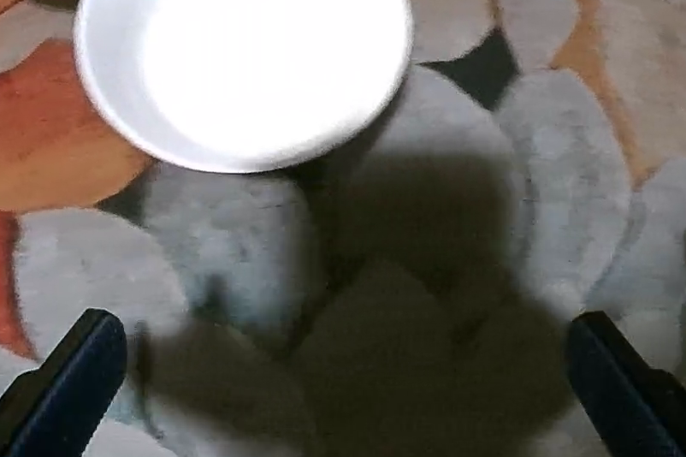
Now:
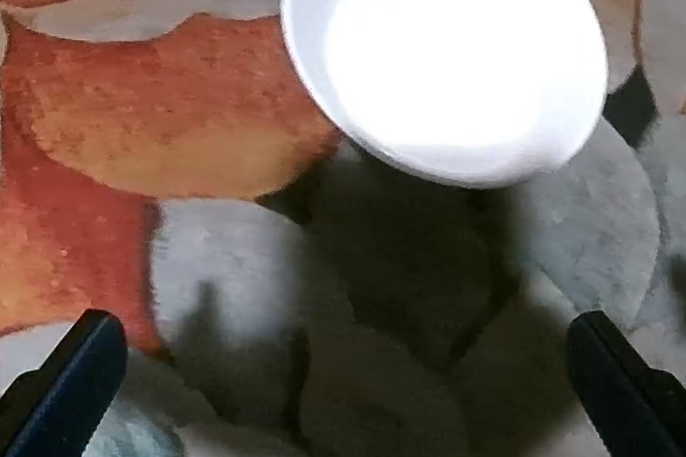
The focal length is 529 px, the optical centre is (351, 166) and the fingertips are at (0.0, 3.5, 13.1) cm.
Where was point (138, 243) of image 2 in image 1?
[4, 255]
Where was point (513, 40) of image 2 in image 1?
[325, 19]
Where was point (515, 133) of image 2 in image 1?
[316, 115]
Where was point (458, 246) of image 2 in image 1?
[288, 230]
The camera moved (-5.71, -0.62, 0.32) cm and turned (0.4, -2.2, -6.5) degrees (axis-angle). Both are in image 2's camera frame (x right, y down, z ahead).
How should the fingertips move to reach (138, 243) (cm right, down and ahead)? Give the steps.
Same point in image 1: (4, 255)
Lens distortion: too large to triangulate
Depth ≈ 17.4 cm
Right of the camera ≈ -7.5 cm
Down from the camera ≈ 2.7 cm
Offset = (right, down, depth) - fingertips = (-7.5, 2.7, 17.4) - (0.0, 3.5, 13.1) = (-7.5, -0.8, 4.3) cm
Is that point where the fingertips would close? no
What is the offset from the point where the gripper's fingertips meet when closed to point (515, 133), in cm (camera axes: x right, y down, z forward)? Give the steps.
Same point in image 1: (316, 115)
Lens distortion: small
With the camera's turn undone = (316, 115) rotated by (-0.4, 2.2, 6.5) degrees = (342, 116)
Disparity in x = 342 - 515 = -173 px
Pixels from centre = 342 - 351 = -9 px
Depth = (focal length × move right - pixels from centre × move ahead) / disparity = (529 × (-5.71) - (-9) × 0.32) / (-173) = (-3020.59 - (-2.88)) / (-173) = -3017.71 / (-173) = 17.4 cm
Right of the camera ≈ 5.6 cm
Down from the camera ≈ -1.1 cm
Offset = (right, down, depth) - fingertips = (5.6, -1.1, 17.4) - (0.0, 3.5, 13.1) = (5.6, -4.6, 4.3) cm
Is that point where the fingertips would close? no
